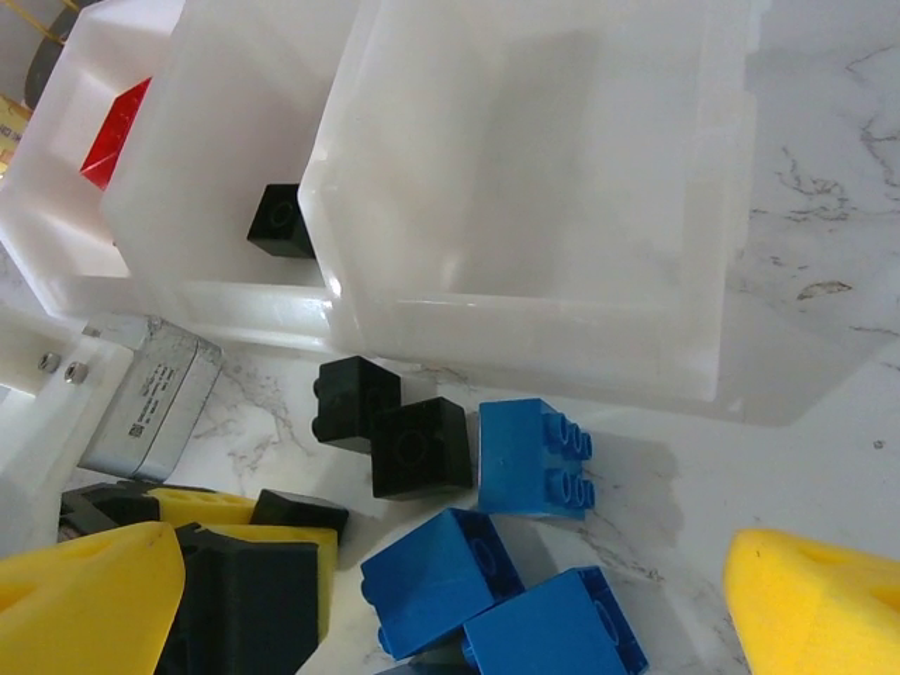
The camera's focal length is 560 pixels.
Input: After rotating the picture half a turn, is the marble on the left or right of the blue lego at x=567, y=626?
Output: left
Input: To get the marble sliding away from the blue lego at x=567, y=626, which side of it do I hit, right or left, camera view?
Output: left
